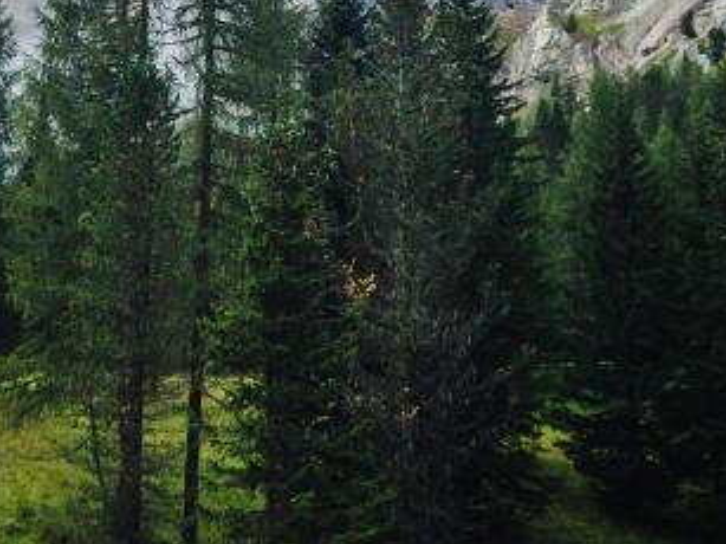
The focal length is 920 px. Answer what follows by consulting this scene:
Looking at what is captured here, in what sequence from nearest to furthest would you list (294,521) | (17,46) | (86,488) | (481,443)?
(294,521), (86,488), (481,443), (17,46)

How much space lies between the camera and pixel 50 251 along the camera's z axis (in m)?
22.2

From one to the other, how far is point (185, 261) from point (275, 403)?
4675 millimetres

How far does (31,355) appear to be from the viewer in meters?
21.6

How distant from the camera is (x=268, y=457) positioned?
16.2 meters

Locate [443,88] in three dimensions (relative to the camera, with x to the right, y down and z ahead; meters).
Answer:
(1.99, -4.74, 24.01)

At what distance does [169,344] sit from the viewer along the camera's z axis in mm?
19139

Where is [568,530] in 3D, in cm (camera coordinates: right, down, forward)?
(583, 753, 2954)

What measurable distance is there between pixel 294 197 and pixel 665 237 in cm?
2093

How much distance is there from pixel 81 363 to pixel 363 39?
1443 centimetres

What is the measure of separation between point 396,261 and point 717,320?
13.8 meters

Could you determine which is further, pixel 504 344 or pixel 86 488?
pixel 504 344

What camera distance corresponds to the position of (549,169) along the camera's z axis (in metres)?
78.7

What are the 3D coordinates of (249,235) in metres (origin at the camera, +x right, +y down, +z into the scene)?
(-2.06, -0.67, 16.48)

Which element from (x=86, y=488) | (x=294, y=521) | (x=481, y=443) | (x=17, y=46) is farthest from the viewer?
(x=17, y=46)

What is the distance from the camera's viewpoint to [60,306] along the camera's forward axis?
73.8 ft

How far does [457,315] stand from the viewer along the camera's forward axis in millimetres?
22216

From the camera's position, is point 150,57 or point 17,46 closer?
point 150,57

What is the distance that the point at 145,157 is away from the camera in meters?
18.6

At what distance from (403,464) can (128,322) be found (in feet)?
22.1

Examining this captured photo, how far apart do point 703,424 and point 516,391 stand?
663cm

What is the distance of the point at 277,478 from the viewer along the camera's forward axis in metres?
16.1

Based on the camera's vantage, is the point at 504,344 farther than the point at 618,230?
No
